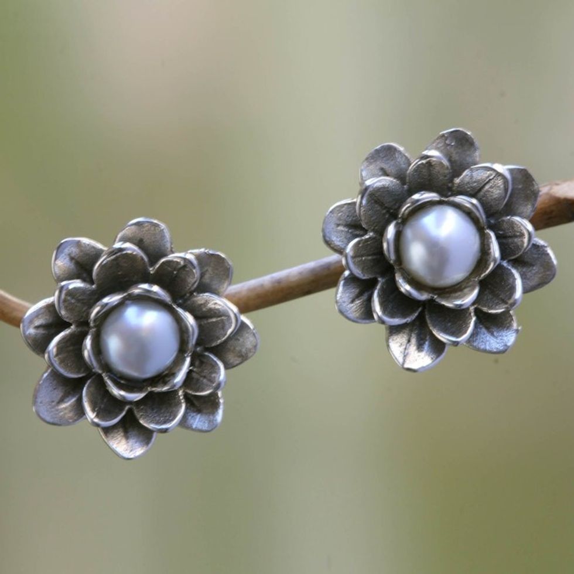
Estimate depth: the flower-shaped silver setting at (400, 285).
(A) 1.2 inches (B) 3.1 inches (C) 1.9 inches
(B) 3.1 inches
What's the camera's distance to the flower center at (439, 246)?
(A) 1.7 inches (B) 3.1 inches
(B) 3.1 inches
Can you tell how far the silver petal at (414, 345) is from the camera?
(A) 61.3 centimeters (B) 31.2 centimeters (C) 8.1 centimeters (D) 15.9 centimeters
(C) 8.1 centimeters
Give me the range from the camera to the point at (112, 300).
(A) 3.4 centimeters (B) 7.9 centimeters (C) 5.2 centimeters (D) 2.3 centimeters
(B) 7.9 centimeters
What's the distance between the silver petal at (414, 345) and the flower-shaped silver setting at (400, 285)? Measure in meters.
0.005 meters
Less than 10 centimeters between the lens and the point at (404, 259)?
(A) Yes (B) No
(A) Yes
